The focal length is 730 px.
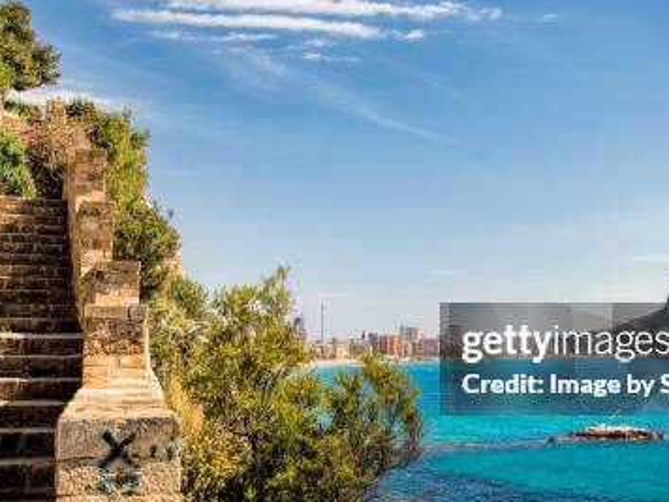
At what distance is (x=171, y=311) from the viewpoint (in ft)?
51.8

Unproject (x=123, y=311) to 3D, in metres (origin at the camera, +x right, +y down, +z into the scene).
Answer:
(-2.19, 0.62, 7.58)

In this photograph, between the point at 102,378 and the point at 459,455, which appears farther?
the point at 459,455

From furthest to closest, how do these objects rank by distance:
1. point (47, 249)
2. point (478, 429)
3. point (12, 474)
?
1. point (478, 429)
2. point (47, 249)
3. point (12, 474)

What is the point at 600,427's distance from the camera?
6665cm

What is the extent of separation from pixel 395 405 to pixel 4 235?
7.27 m

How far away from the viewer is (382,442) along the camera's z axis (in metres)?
12.6

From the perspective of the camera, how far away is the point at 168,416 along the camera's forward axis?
4.48 metres

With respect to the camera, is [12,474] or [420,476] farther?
[420,476]

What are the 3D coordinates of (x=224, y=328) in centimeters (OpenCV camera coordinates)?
(-157, 110, 1048)

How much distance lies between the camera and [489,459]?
167 ft

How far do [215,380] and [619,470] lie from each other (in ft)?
147

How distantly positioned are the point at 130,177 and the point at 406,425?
38.1 feet

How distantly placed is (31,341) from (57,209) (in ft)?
17.0

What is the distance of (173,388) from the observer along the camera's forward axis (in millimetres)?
10658

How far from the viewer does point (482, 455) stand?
2077 inches

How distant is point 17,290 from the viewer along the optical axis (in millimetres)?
10829

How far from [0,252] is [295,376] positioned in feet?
17.7

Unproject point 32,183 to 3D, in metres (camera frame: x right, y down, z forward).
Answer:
(-8.53, -1.92, 20.65)

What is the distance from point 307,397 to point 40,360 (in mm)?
3625

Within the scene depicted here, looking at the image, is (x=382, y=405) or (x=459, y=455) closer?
(x=382, y=405)

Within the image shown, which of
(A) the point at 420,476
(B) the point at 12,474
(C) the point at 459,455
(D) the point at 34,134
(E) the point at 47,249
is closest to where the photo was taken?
(B) the point at 12,474

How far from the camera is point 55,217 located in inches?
529
